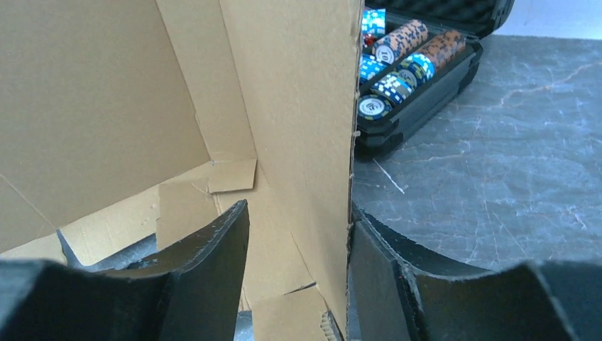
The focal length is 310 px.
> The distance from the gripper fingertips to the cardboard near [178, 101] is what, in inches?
8.8 inches.
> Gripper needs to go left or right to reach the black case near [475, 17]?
Right.
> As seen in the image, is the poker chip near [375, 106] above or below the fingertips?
Above.
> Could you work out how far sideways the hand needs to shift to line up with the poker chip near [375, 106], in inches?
Right by 3.3 inches.
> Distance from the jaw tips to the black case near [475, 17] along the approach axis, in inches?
12.0 inches.
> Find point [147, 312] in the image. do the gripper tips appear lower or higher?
Higher.
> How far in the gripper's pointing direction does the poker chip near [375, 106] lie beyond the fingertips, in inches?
7.2 inches.
